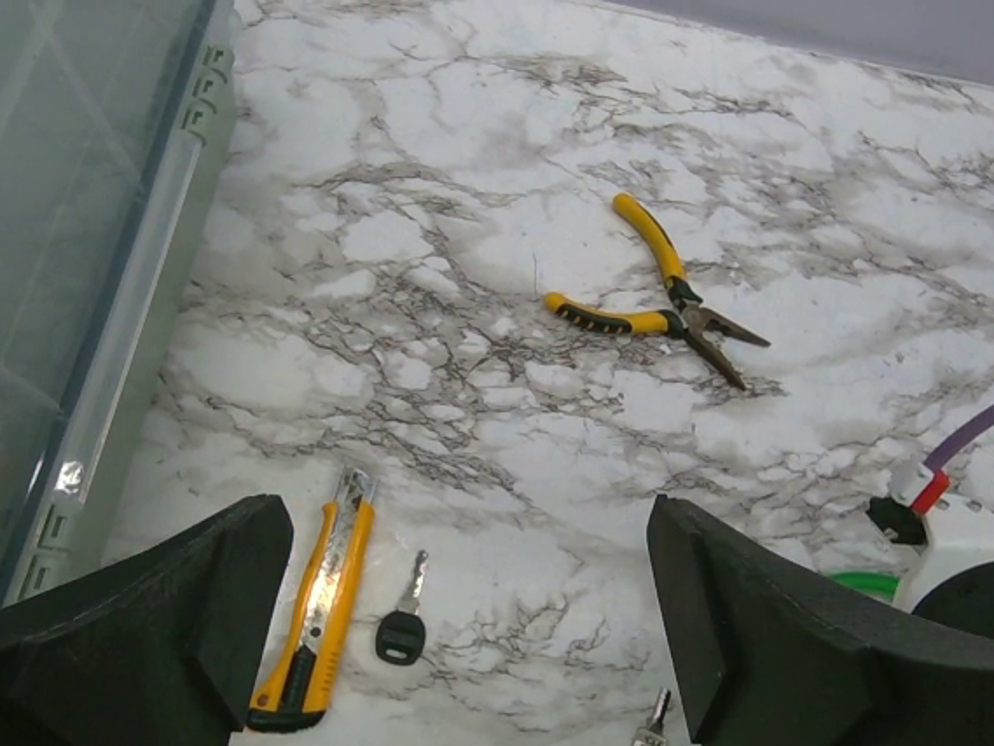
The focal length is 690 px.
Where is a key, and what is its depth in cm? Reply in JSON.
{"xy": [400, 633], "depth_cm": 37.4}
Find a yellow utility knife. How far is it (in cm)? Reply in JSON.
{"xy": [292, 699], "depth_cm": 34.1}
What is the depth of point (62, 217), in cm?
26.0
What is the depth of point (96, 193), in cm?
28.0
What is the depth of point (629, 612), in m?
0.41
